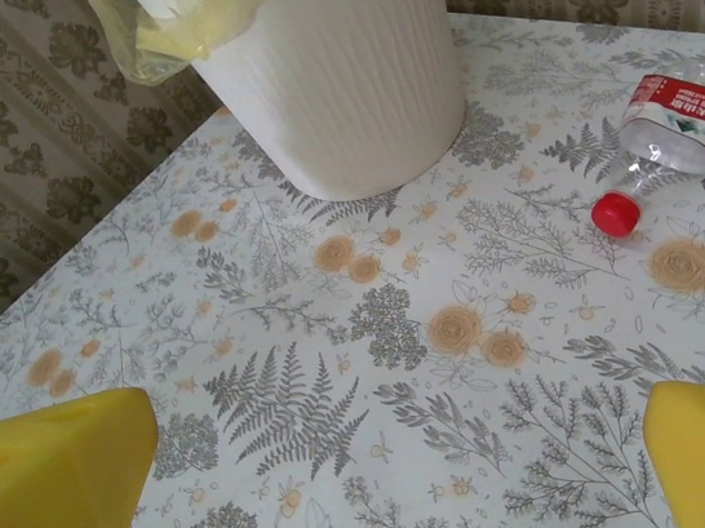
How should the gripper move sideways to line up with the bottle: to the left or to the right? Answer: right
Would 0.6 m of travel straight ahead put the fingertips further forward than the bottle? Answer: yes
